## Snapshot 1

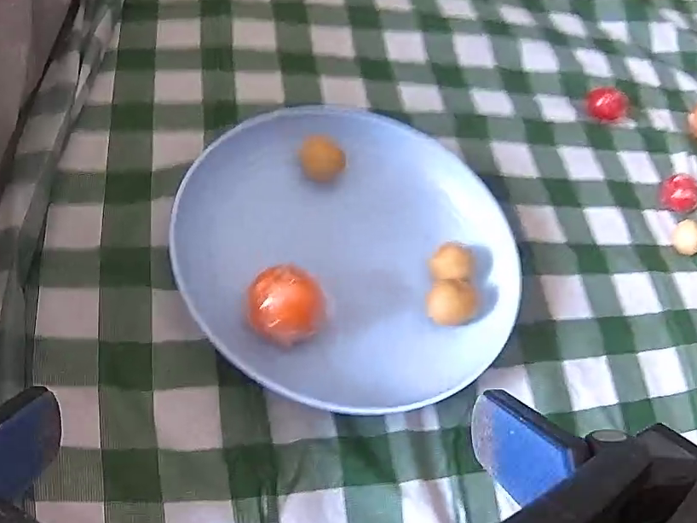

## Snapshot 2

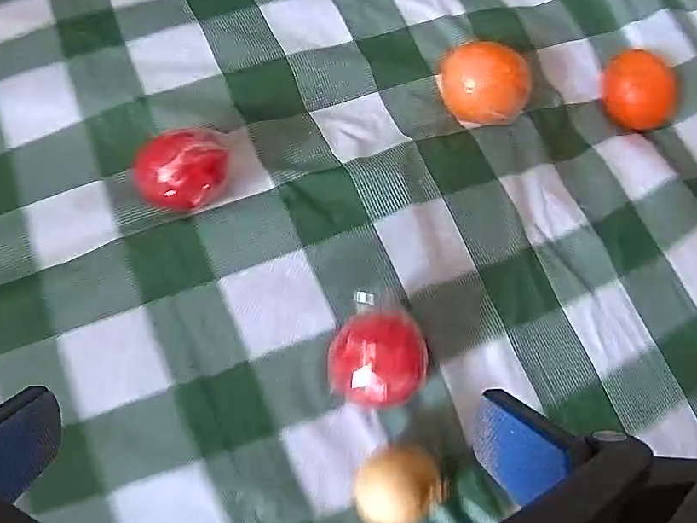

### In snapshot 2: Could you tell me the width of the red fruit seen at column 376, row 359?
About 1.2 in

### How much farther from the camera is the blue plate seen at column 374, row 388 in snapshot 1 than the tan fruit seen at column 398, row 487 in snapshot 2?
5.3 in

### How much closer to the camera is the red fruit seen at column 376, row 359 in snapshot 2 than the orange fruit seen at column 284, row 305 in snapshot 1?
4.4 in

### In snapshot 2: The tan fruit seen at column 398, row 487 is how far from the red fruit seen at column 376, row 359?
About 1.5 in

